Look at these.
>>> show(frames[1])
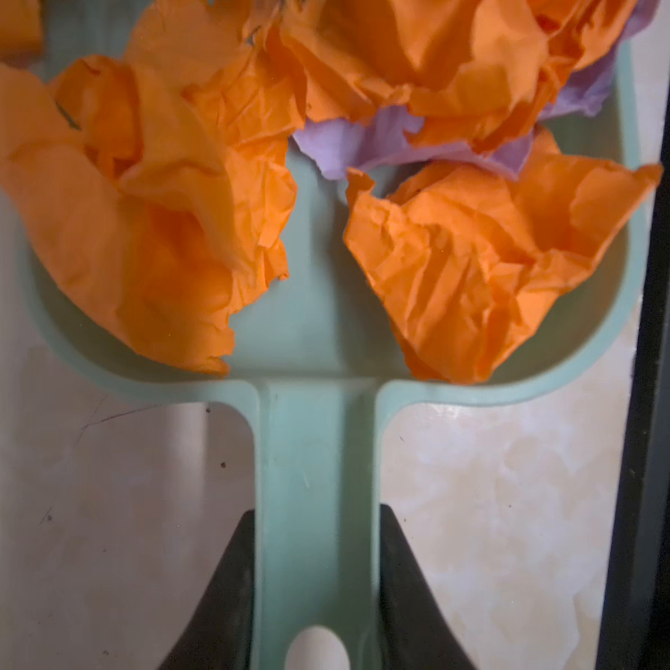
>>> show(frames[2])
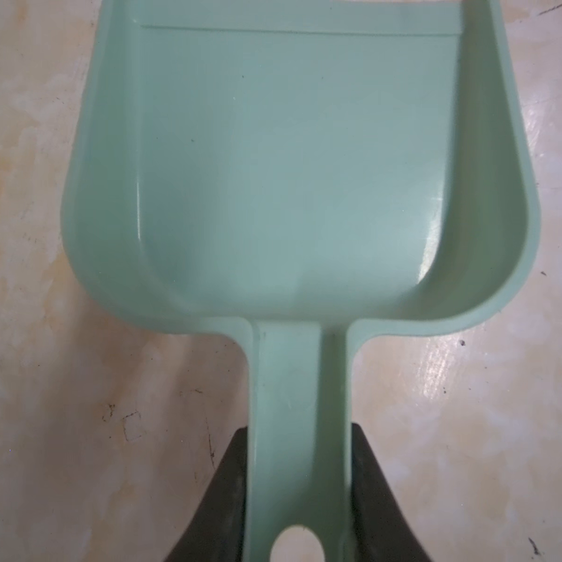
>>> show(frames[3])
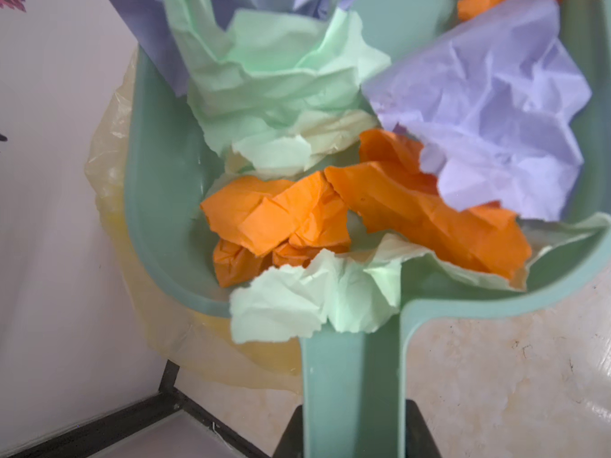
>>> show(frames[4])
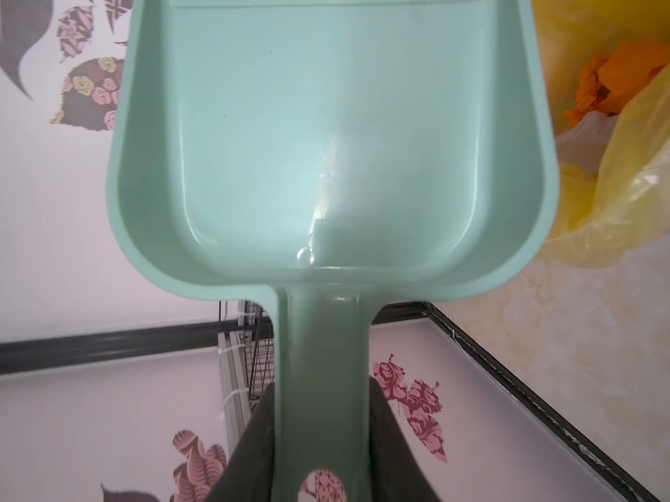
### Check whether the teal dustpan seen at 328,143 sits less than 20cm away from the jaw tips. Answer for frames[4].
Yes

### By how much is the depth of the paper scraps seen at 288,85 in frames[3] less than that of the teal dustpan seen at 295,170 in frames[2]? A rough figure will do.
4cm

